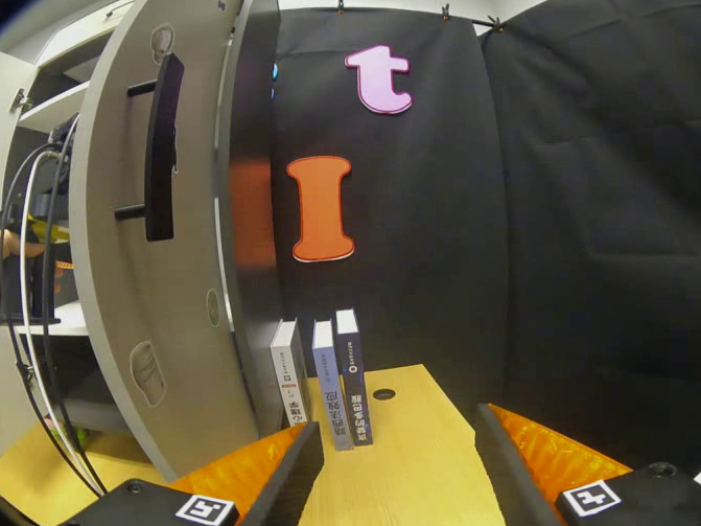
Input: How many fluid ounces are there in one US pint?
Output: 16 US fluid ounces
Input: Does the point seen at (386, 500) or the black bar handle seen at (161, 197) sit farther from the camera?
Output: point seen at (386, 500)
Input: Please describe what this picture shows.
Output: The picture shows a robotic gripper before a yellow wooden surface with upright books, beside a grey door and a black backdrop bearing colourful letter shapes.
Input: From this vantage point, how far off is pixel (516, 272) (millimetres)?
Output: 859
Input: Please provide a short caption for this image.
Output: Gripper facing a dark backdrop
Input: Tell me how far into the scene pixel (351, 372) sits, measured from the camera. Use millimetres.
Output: 506
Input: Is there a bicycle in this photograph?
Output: No, there is no bicycle in the photograph.
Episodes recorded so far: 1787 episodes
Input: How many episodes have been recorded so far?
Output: So far, 1787 episodes have been recorded.
